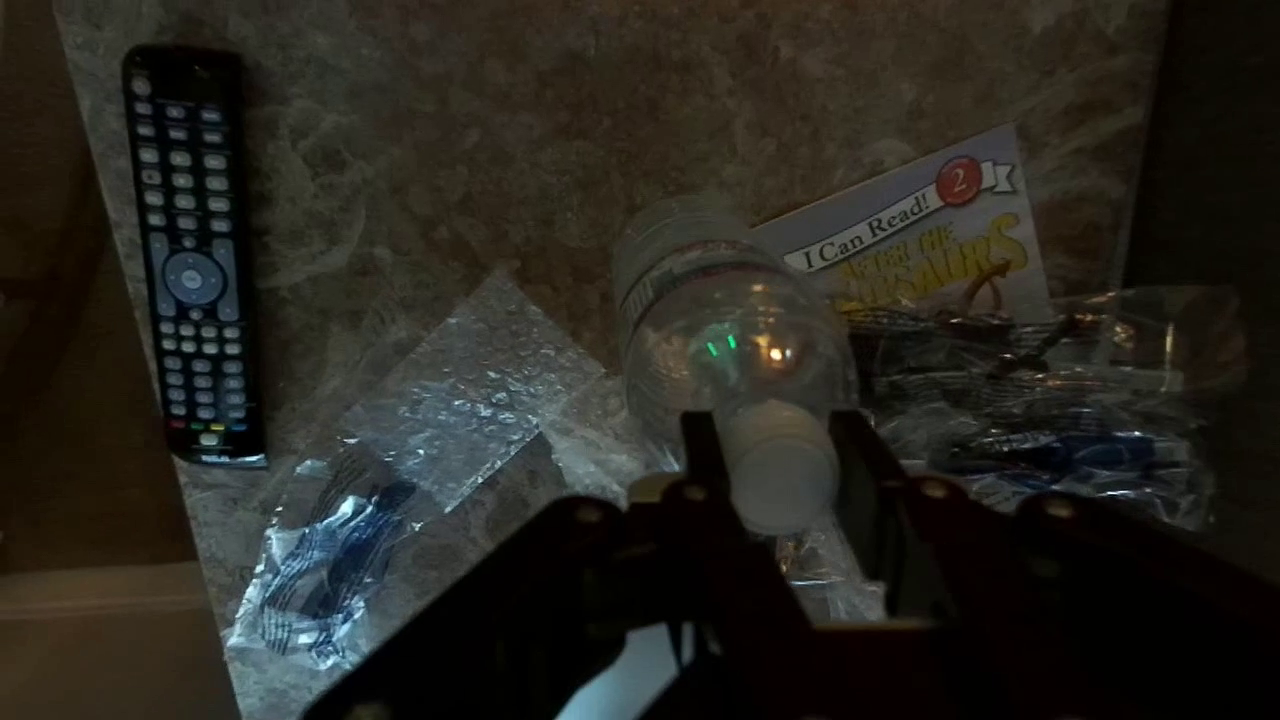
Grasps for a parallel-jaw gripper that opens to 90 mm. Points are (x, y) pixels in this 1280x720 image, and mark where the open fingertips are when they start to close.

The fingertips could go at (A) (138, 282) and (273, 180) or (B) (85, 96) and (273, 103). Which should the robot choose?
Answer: A

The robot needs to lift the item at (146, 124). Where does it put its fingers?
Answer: [[137, 269], [278, 280]]

